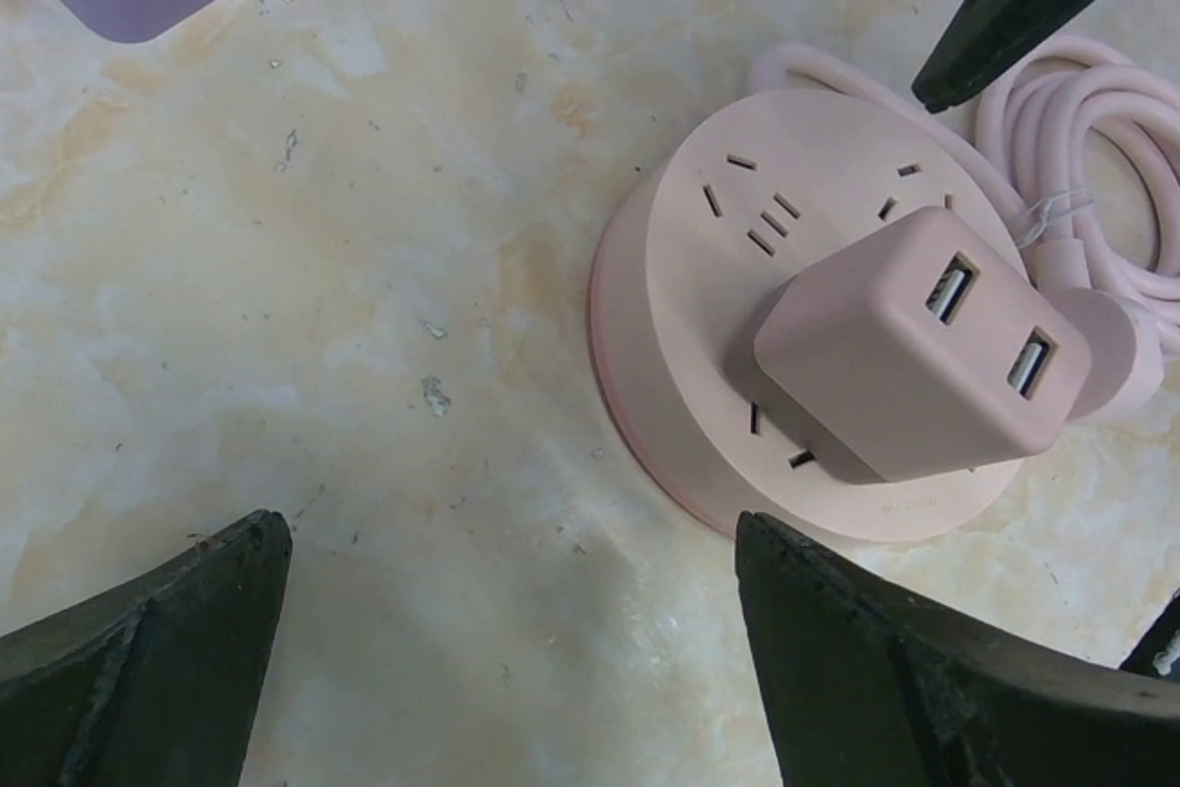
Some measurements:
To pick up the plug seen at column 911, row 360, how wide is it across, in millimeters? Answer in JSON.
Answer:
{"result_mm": 45}
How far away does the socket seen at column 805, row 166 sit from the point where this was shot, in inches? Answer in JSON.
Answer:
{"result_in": 7.0}
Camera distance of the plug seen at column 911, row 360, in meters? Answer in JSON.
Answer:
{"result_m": 0.120}
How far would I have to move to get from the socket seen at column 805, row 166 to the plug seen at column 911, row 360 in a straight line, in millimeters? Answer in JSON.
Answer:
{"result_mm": 77}
